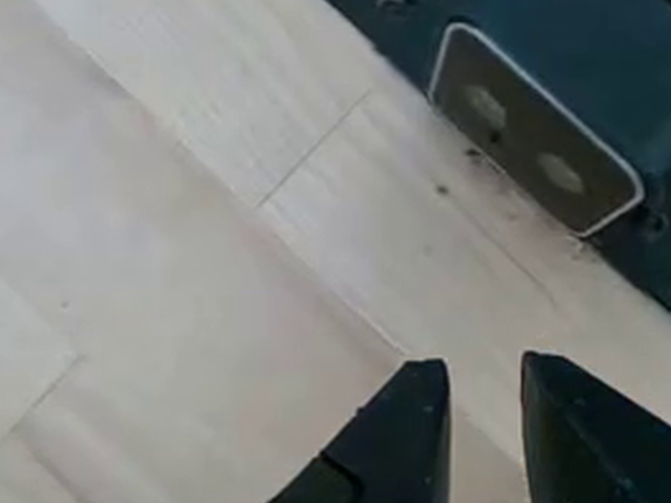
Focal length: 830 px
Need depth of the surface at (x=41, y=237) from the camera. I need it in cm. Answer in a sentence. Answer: The image puts the surface at (x=41, y=237) at a depth of 18.3 centimeters.
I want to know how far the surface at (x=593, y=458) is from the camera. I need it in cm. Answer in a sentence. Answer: From the look of it, the surface at (x=593, y=458) is 7.6 centimeters from the camera.
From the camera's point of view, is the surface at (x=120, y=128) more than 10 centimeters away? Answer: yes
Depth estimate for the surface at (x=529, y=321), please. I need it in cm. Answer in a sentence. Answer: The image puts the surface at (x=529, y=321) at a depth of 17.1 centimeters.
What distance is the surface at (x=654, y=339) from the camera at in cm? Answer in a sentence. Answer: Relative to the camera, the surface at (x=654, y=339) sits at a depth of 16.8 centimeters.
